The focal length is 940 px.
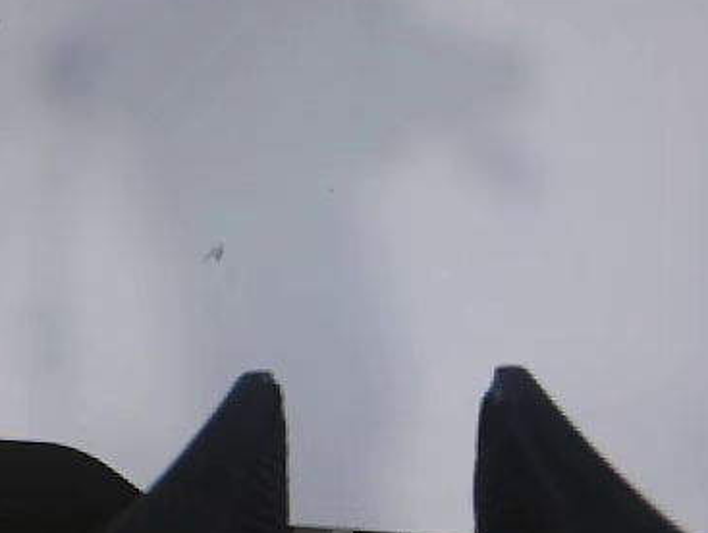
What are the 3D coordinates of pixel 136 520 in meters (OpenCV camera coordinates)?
(-0.019, 0.022, 0.085)

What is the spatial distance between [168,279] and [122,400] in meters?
0.048

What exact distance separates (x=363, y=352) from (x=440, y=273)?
4.0 cm

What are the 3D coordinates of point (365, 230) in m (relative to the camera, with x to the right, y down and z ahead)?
(0.004, -0.013, 0.344)

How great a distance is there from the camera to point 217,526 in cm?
8.4

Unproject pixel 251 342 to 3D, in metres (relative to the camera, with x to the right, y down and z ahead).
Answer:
(-0.037, 0.028, 0.350)

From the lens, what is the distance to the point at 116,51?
1.138 feet

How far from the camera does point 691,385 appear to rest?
1.110 ft

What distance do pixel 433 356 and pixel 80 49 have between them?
0.171m

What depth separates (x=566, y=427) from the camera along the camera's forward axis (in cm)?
10.1

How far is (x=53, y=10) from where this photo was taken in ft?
1.141

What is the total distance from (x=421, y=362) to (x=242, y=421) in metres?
0.247

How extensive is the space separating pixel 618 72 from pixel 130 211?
0.184 metres

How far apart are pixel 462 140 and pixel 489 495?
24.1 cm

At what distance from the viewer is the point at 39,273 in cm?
35.5

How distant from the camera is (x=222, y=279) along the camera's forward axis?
35.0 cm

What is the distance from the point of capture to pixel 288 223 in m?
0.346

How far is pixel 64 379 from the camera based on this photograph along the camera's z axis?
0.357 meters
